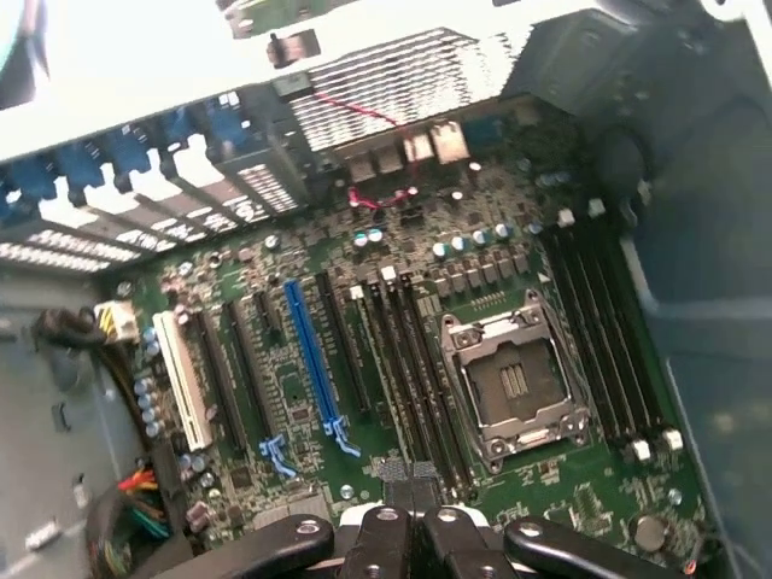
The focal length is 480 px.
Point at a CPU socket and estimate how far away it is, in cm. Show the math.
Pixel: (524, 404)
Edge pixels: (491, 317), (536, 447)
Span in the image = √((536 − 491)² + (447 − 317)²) = 138 px
Physical span ≈ 8.5 cm
Depth = focal length × physical span / span in the image = 480 × 8.5 / 138 = 29.6 cm
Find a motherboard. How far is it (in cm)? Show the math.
Pixel: (440, 331)
Edge pixels: (180, 470), (644, 325)
Span in the image = √((644 − 180)² + (470 − 325)²) = 486 px
Physical span ≈ 30.7 cm
Depth = focal length × physical span / span in the image = 480 × 30.7 / 486 = 30.3 cm
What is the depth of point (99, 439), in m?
0.27
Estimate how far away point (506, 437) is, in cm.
29.3
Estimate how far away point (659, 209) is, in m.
0.26
